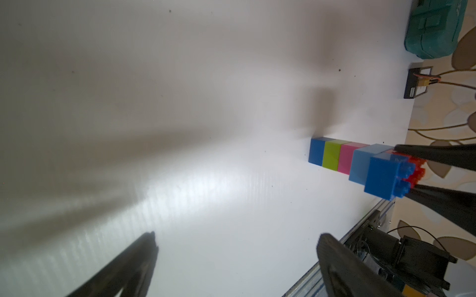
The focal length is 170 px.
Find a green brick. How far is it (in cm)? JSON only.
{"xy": [333, 144], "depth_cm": 19.7}
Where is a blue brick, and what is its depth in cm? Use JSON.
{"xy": [318, 142], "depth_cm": 21.2}
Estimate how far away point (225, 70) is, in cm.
13.2
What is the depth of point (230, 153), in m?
0.151
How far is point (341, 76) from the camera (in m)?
0.234
